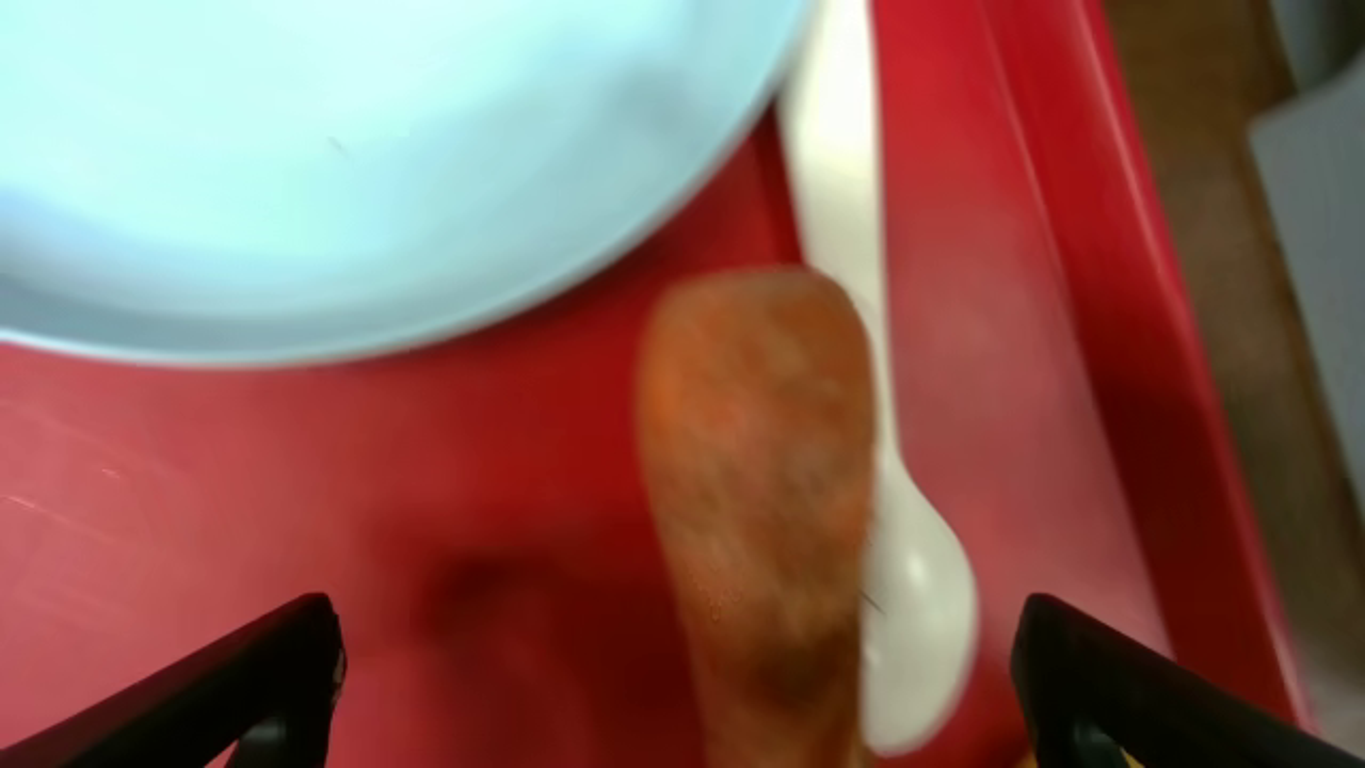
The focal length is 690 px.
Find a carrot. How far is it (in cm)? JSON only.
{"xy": [756, 365], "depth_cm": 9.5}
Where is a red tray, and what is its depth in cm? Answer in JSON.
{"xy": [410, 481], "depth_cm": 12.0}
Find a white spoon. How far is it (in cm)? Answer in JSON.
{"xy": [922, 585], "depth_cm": 13.0}
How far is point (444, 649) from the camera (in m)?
0.119
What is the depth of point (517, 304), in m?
0.108
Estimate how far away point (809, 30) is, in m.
0.134
